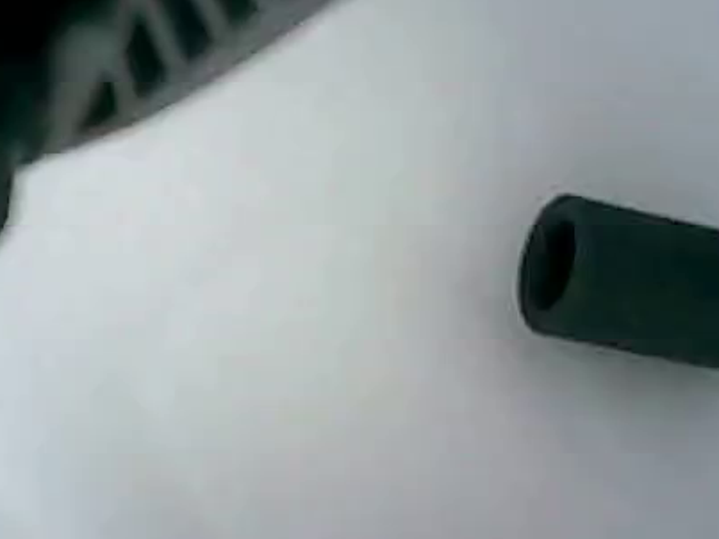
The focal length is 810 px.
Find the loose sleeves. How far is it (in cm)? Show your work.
Pixel: (664, 288)
Opposite edges: (654, 357), (683, 221)
Size in pixels = √((683 − 654)² + (357 − 221)²) = 139 px
Actual size ≈ 1.9 cm
Distance = focal length × actual size / size in pixels = 810 × 1.9 / 139 = 11.1 cm
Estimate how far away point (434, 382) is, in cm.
11.5
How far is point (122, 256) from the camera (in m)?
0.104
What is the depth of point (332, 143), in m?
0.117
